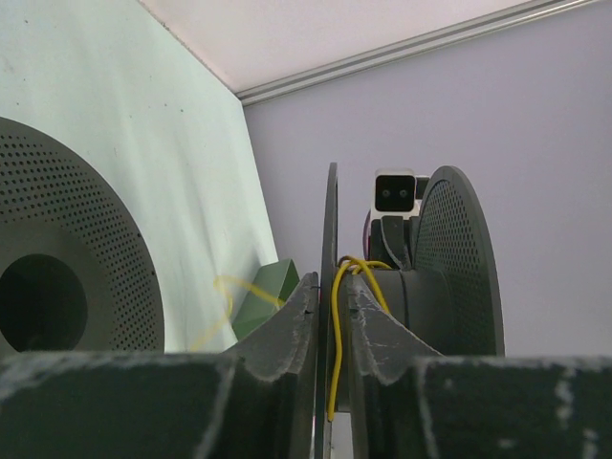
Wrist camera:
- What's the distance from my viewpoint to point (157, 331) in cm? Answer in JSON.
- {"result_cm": 29.9}
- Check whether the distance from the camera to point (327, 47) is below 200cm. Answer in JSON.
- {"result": true}
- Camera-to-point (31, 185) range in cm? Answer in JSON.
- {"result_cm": 22.7}
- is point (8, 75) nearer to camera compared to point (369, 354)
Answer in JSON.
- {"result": false}
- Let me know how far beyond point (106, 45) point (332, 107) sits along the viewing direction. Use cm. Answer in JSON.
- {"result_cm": 46.8}
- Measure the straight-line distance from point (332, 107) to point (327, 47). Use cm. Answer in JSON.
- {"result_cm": 13.3}
